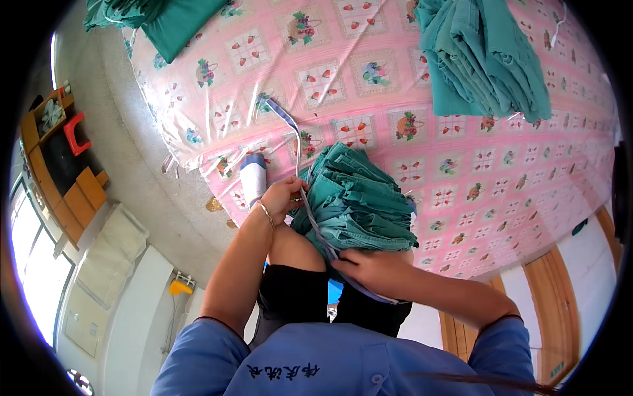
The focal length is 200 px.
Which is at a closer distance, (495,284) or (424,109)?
(424,109)

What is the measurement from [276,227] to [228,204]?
1.556 ft

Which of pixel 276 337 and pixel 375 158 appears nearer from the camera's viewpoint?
pixel 276 337

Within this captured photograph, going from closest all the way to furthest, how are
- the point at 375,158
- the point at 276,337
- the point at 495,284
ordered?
the point at 276,337 < the point at 375,158 < the point at 495,284

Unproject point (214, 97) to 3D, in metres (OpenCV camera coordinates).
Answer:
(-0.302, -0.271, 0.476)

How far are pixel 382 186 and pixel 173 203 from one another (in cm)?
149.4

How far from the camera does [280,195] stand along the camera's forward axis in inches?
14.65

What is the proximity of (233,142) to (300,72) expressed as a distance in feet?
0.958

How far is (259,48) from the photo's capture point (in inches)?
15.44

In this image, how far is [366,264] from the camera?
11.31 inches

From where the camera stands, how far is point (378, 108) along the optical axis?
47.5 cm

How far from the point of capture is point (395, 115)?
19.00 inches

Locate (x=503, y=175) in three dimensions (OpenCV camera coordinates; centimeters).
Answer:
(72.1, -6.8, 54.9)

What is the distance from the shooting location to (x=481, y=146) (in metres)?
0.499

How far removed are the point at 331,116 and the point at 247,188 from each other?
1.151ft

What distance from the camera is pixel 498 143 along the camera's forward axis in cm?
47.9

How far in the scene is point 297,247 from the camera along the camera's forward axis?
34.4cm

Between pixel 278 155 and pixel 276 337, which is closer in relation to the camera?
pixel 276 337

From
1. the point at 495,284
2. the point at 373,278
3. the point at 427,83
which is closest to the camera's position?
the point at 373,278

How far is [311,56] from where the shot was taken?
0.403 m

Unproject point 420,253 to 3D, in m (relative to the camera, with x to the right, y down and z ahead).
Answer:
(0.505, 0.306, 0.895)

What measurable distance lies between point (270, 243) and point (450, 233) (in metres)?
0.821

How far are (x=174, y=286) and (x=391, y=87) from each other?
3323 millimetres
